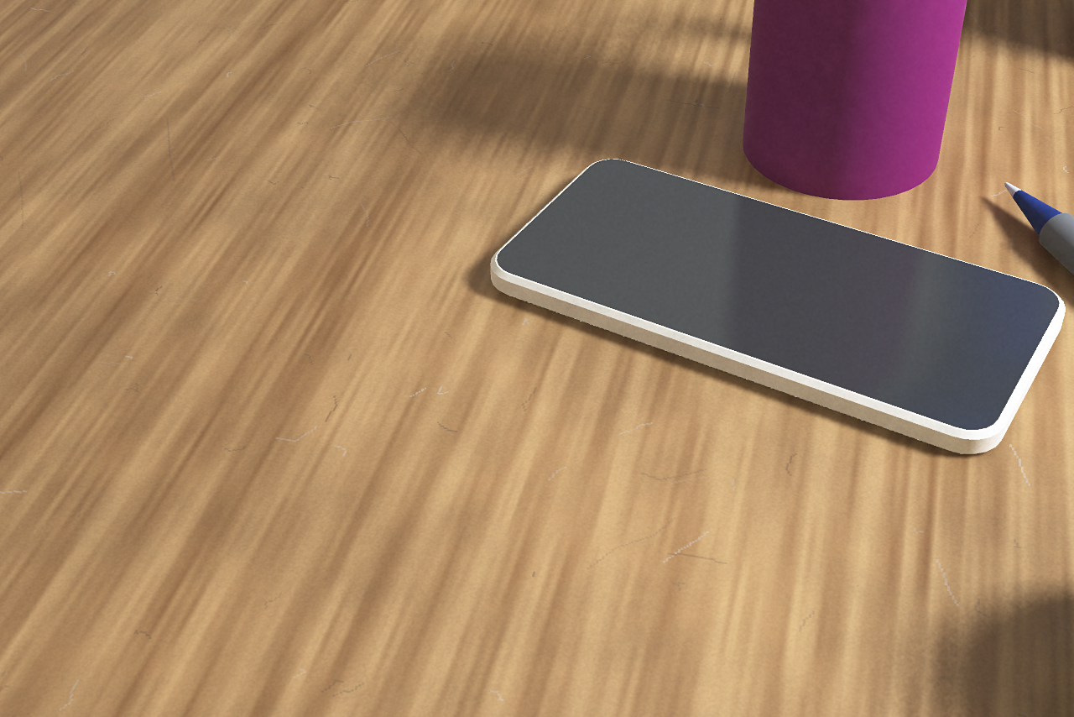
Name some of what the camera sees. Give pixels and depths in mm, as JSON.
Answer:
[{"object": "phone", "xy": [789, 301], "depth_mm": 427}]

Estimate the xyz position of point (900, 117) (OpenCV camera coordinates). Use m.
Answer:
(0.113, -0.075, 0.465)

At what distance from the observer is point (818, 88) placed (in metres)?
0.460

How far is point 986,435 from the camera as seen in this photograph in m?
0.384

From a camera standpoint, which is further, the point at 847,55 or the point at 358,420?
the point at 847,55

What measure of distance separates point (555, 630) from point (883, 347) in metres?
0.130

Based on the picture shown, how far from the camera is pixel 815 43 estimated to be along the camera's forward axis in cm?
45.2

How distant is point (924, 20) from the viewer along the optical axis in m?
0.445

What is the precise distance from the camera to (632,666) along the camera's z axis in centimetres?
33.7

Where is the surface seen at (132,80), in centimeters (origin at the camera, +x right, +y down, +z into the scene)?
(-14.8, -10.2, 55.0)

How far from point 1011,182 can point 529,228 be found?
161mm

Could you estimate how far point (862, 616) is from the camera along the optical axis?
13.66 inches

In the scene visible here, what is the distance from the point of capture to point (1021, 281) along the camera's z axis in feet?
1.420

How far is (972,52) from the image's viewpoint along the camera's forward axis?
55.7cm

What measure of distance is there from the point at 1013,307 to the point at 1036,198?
0.240 feet

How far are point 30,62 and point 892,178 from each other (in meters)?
0.319

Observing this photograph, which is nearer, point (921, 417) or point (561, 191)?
point (921, 417)
